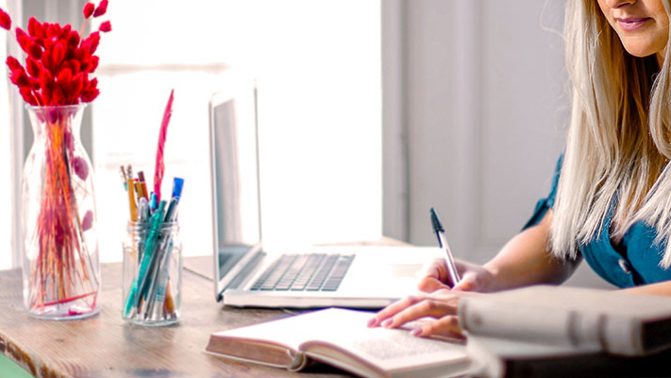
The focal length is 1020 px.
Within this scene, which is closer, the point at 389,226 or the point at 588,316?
the point at 588,316

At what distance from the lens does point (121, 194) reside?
2482 mm

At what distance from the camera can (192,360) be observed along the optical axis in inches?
46.9

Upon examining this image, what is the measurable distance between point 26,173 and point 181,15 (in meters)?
1.14

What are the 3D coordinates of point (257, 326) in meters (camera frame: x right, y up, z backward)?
(-0.09, -0.16, -1.24)

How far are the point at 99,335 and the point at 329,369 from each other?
14.3 inches

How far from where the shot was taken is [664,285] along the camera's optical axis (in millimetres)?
1228

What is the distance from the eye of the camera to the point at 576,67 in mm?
1626

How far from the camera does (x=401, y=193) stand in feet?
8.94

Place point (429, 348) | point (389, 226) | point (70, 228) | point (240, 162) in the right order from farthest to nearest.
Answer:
1. point (389, 226)
2. point (240, 162)
3. point (70, 228)
4. point (429, 348)

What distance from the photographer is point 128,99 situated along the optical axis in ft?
8.04

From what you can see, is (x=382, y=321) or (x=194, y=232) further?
(x=194, y=232)

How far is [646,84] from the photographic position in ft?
5.27

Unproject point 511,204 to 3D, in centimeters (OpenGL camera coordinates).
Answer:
(48, -4, -279)

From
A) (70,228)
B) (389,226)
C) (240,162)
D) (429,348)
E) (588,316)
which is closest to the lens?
(588,316)

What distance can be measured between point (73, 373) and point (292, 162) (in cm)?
155

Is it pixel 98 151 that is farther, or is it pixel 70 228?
pixel 98 151

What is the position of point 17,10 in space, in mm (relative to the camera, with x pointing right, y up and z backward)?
(-703, 395, -2301)

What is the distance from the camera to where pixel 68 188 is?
142 centimetres

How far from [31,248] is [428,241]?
1498mm

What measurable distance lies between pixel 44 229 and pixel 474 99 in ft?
5.07

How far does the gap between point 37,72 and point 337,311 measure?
1.71 ft

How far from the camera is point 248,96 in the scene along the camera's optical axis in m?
1.88
